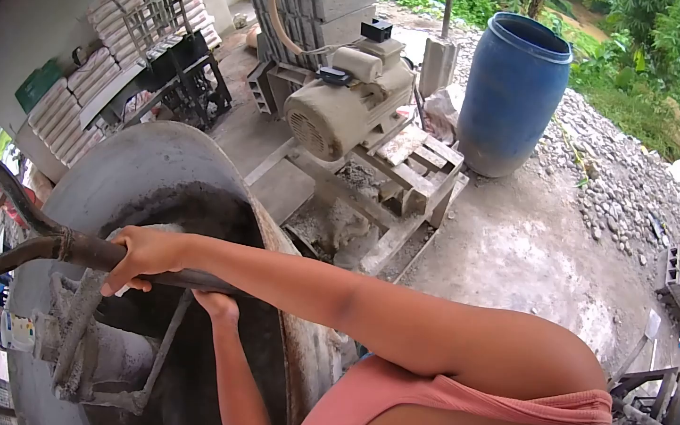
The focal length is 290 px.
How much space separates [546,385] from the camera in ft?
0.383

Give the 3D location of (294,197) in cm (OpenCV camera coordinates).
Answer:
(-27.6, -9.4, 173.8)

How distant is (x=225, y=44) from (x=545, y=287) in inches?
153.27

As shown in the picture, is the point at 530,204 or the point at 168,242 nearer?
the point at 168,242

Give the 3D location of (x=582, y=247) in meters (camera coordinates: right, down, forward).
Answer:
(1.487, 0.169, 1.316)

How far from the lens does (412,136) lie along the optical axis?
3.243ft

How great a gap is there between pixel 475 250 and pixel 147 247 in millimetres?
1504

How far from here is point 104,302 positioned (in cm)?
86.1

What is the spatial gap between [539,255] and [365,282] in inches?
60.01

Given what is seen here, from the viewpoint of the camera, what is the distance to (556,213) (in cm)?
145.4

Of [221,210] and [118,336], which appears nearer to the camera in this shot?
[118,336]

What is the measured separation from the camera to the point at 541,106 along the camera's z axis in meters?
1.007

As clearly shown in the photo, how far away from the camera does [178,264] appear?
30.1 centimetres

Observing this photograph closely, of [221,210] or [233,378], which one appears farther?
[221,210]

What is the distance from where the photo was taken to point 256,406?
1.188ft

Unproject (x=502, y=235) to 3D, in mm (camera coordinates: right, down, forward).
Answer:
(908, 109, 1440)

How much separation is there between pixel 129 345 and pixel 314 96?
890 mm

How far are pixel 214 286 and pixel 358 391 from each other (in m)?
0.288

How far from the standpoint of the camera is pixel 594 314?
1116mm

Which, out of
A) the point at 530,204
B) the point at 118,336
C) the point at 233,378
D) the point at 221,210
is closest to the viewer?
the point at 233,378

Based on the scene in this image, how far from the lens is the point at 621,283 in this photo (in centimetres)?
115.1

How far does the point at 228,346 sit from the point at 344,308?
0.224 m

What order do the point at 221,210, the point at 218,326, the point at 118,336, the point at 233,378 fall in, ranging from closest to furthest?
the point at 233,378 < the point at 218,326 < the point at 118,336 < the point at 221,210
